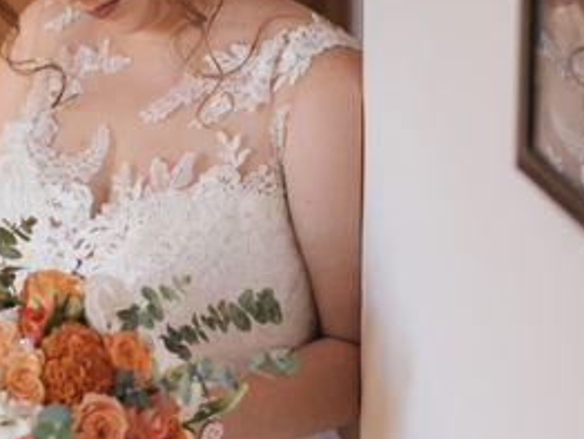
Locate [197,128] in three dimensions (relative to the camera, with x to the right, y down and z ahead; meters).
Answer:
(-0.11, -0.11, 1.85)

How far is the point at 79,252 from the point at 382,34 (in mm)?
566

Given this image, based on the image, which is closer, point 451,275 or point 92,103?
point 451,275

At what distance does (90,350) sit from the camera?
4.56 feet

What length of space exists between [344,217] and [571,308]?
0.89 m

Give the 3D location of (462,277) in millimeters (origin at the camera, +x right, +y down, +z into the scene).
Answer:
(124, 42, 1152)

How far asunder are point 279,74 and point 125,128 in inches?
8.3

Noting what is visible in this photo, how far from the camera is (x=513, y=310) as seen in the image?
102 cm

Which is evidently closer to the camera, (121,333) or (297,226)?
(121,333)

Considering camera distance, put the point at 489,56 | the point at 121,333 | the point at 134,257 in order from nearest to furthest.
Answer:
1. the point at 489,56
2. the point at 121,333
3. the point at 134,257

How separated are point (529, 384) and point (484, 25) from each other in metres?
0.24

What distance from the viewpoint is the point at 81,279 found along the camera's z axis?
157 centimetres

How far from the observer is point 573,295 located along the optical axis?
0.89 meters

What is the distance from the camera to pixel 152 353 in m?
1.48

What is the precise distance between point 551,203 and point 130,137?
1.04 m

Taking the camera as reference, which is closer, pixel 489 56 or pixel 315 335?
pixel 489 56

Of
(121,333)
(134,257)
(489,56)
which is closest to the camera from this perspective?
(489,56)

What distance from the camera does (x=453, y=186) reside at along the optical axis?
1167 mm

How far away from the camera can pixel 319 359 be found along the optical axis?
1770 mm

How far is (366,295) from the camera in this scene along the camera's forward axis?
1.56 meters

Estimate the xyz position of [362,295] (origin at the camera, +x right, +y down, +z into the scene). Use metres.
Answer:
(0.07, 0.08, 1.66)

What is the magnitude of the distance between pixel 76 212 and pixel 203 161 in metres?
0.16

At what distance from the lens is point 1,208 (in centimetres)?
195
